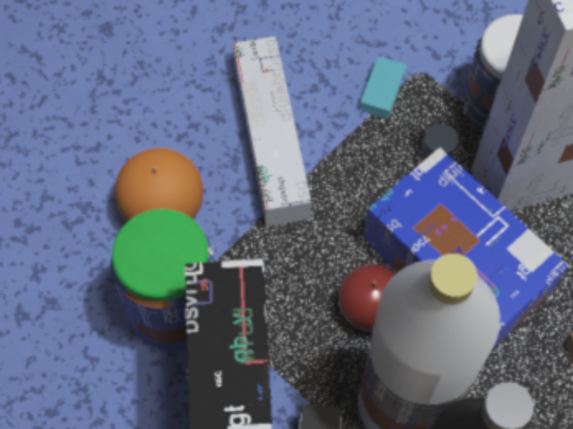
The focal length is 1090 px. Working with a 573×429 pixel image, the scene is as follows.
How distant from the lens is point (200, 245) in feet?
2.984

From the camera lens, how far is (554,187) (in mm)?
1053

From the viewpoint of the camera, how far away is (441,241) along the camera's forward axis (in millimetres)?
988

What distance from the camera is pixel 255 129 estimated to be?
1.069 meters

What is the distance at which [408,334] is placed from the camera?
29.70 inches

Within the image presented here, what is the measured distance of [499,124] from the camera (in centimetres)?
97.9

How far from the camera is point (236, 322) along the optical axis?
0.816 m

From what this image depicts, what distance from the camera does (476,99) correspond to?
1.073 m

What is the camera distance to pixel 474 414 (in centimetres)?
73.6
